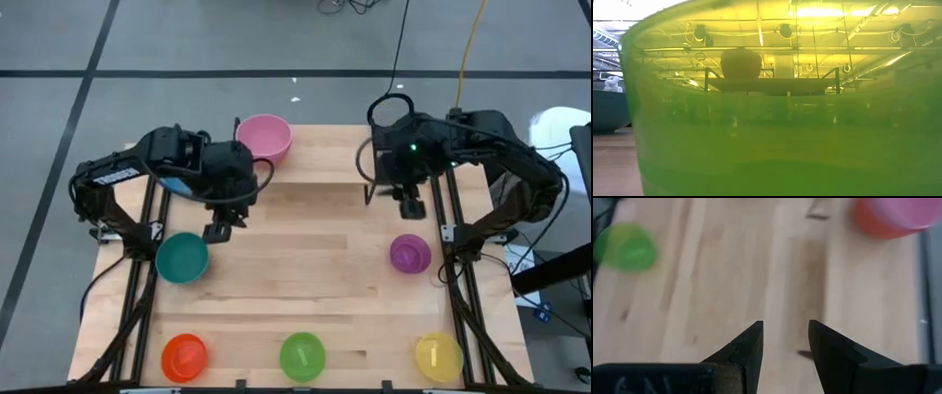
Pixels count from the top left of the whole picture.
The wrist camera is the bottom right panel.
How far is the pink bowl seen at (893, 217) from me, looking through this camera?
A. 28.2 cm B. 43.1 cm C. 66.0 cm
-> A. 28.2 cm
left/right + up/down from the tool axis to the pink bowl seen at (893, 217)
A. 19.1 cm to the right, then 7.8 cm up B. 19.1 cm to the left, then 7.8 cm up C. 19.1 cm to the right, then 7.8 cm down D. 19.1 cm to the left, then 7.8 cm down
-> A. 19.1 cm to the right, then 7.8 cm up
